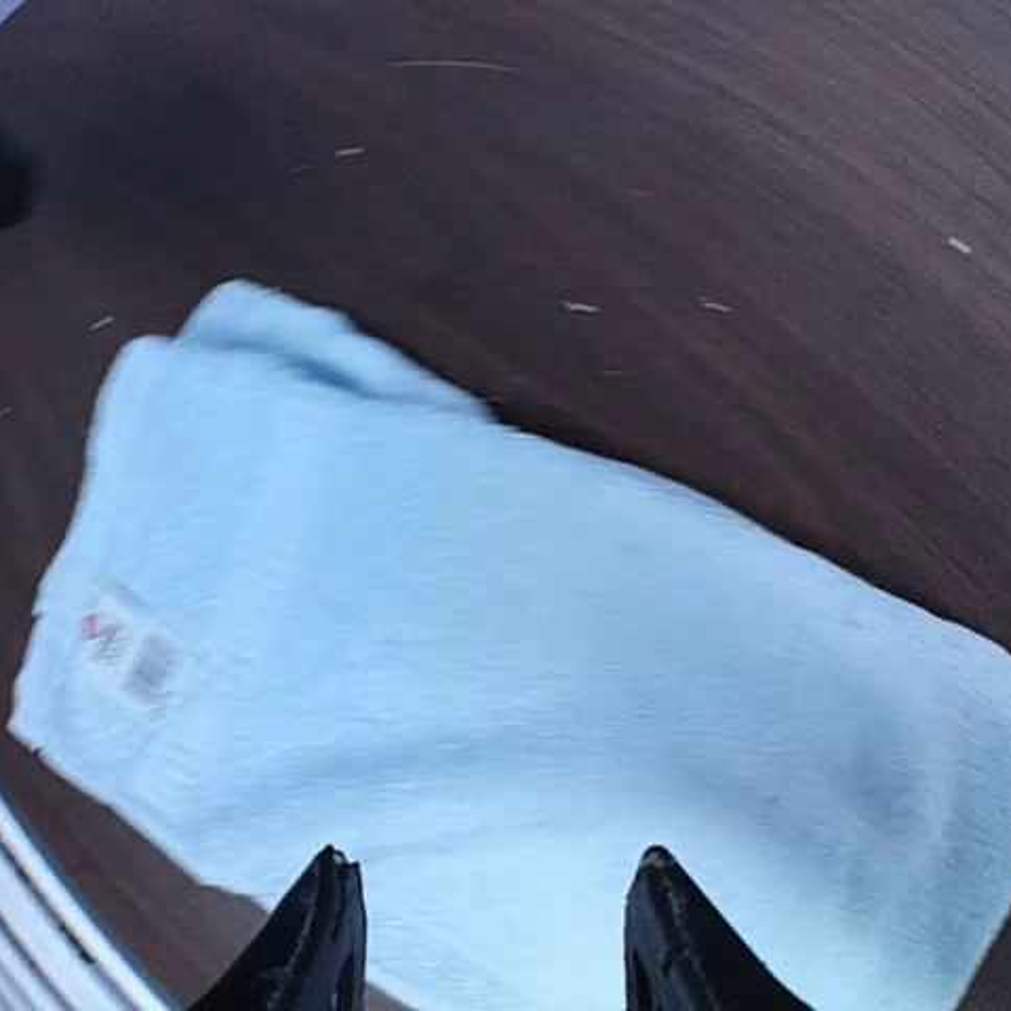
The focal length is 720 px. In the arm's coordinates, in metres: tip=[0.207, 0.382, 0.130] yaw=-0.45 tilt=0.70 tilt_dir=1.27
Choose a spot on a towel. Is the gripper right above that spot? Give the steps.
Towel: at (453, 647)
Going straight down, the gripper lands at: (539, 791)
Error right in the image: about -0.025 m
Error up in the image: about 0.042 m
Image right, in the arm's axes = (cos(yaw), sin(yaw)) = (cos(-0.45), sin(-0.45)) = (0.900, -0.435)
Image up, in the arm's axes = (-sin(yaw), cos(yaw)) = (0.435, 0.900)
Move = error right * image right + error up * image up = -0.025 * (0.900, -0.435) + 0.042 * (0.435, 0.900) = (-0.004, 0.049) m
Target = tip + move = (0.207, 0.382) + (-0.004, 0.049) = (0.203, 0.431) m
Distance to move = sqrt((-0.004)^2 + 0.049^2) = 0.049 m
Lined up (within 0.02 m)? 0.049 >= 0.02, so no
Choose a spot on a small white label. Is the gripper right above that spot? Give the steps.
Small white label: at (129, 653)
Going straight down, the gripper lands at: (539, 791)
Error right in the image: about -0.143 m
Error up in the image: about 0.040 m
Image right, in the arm's axes = (cos(yaw), sin(yaw)) = (cos(-0.45), sin(-0.45)) = (0.900, -0.435)
Image up, in the arm's axes = (-sin(yaw), cos(yaw)) = (0.435, 0.900)
Move = error right * image right + error up * image up = -0.143 * (0.900, -0.435) + 0.040 * (0.435, 0.900) = (-0.111, 0.098) m
Target = tip + move = (0.207, 0.382) + (-0.111, 0.098) = (0.096, 0.480) m
Distance to move = sqrt((-0.111)^2 + 0.098^2) = 0.148 m
Lined up (within 0.02 m)? 0.148 >= 0.02, so no
